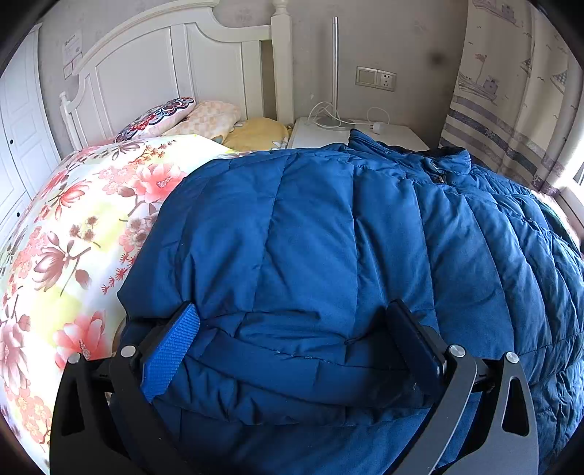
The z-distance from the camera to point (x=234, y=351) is 3.6in.
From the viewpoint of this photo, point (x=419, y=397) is 2.8in away.
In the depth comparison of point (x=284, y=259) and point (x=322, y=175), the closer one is point (x=284, y=259).
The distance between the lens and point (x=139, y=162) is 9.7in.
